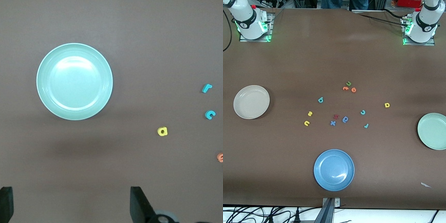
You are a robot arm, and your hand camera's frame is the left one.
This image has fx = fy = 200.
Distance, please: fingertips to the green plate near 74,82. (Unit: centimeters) 39.6
